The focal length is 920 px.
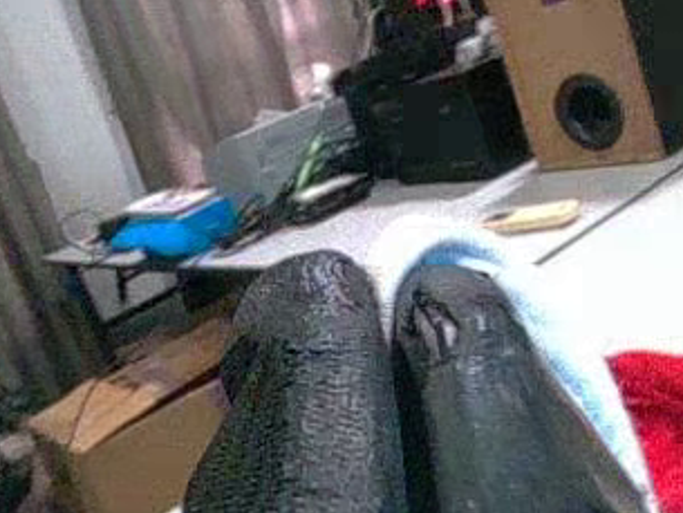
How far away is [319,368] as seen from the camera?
6.9 centimetres

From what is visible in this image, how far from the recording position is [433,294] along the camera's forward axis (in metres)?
0.09

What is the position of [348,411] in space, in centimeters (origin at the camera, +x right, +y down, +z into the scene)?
(0.0, 1.1, 6.6)

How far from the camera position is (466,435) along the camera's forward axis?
2.62 inches

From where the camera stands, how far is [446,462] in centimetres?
6.6

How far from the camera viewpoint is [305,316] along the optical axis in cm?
7.6

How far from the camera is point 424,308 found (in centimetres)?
8.3

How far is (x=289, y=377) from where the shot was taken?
0.223ft

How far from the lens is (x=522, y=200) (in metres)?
1.25

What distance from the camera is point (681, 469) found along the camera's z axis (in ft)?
1.41
